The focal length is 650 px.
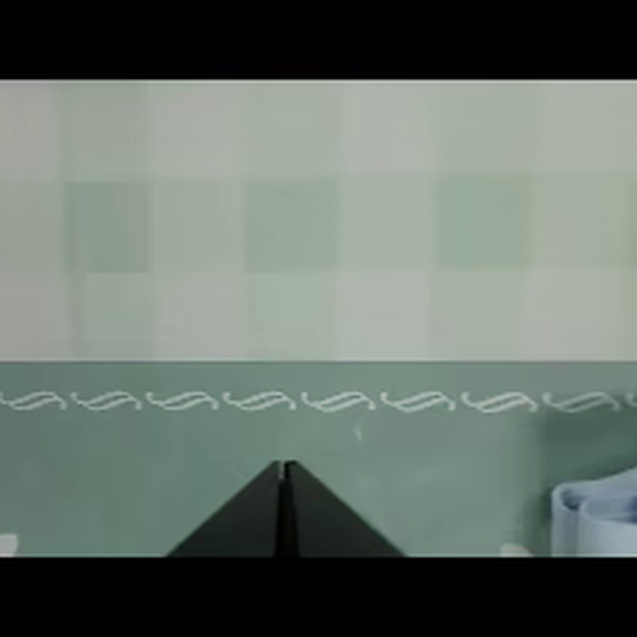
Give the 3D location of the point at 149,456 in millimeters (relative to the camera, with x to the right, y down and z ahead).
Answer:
(-61, 49, 313)

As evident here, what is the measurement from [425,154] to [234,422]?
5.73 inches

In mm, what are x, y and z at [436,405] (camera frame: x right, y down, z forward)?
(73, 24, 298)

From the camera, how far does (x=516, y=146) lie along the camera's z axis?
0.271m

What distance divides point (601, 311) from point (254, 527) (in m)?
0.210

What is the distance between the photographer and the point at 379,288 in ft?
0.942

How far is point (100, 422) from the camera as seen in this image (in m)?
0.310

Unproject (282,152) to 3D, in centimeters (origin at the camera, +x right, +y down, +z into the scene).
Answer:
(0.3, -8.6, 27.7)

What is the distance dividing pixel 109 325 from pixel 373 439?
0.133 metres

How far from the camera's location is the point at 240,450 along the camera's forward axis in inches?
12.19

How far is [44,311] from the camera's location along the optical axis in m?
0.300

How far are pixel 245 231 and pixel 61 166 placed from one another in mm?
85

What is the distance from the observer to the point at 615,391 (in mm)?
292

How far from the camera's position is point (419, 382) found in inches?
11.66

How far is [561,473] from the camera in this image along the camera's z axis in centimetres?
30.2

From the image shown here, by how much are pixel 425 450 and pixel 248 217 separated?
134 millimetres

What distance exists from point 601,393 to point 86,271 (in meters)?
0.237

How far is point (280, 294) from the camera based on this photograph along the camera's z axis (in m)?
0.291
